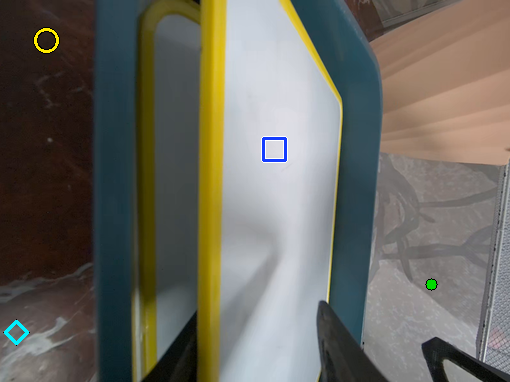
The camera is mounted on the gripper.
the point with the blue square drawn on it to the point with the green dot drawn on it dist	58.0 cm
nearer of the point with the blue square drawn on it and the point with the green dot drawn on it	the point with the blue square drawn on it
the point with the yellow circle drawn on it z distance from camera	9.4 cm
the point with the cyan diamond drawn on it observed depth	9.6 cm
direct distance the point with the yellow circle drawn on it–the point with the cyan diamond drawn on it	11.7 cm
